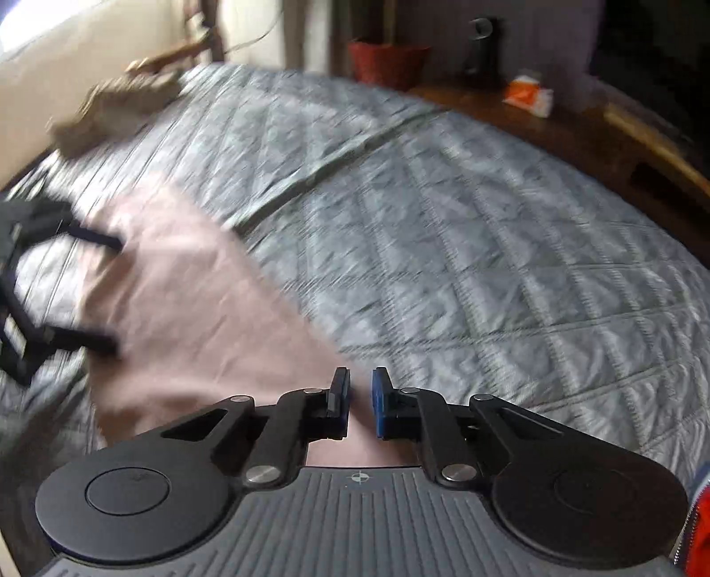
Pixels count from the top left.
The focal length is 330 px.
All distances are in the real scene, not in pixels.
How far is it from the spot at <156, 383> over to the spot at <501, 291>?
Answer:
roughly 0.23 m
How distant is the spot at <175, 353> from the spot at <449, 140>?
Answer:
Just about 0.34 m.
Which of the spot at <449, 140> and the spot at <380, 297> is the camera farther from?
Answer:
Looks like the spot at <449, 140>.
